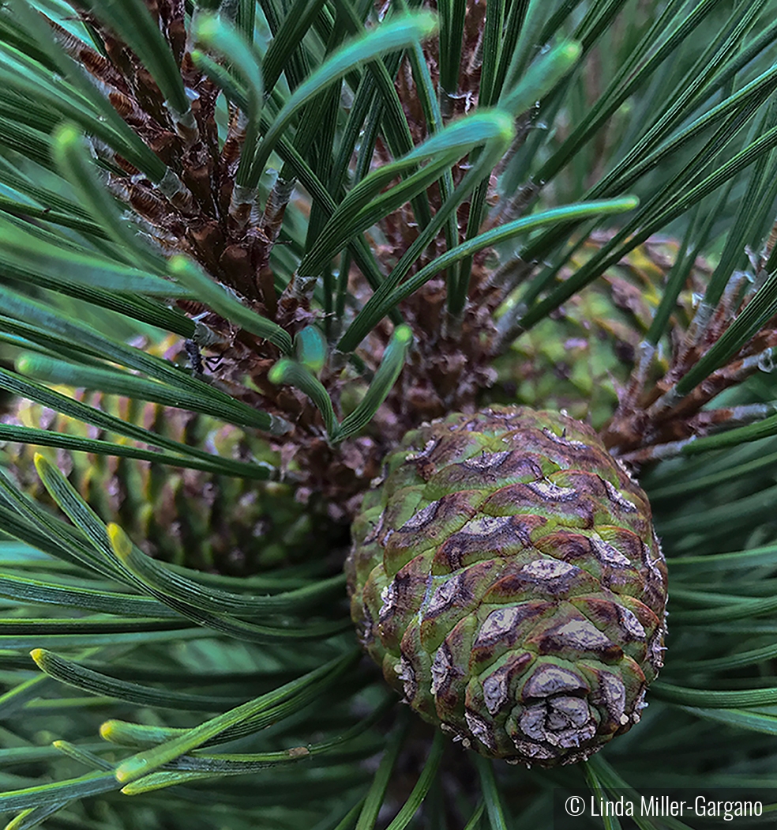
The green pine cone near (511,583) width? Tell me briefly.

I'd put it at 4.4 cm.

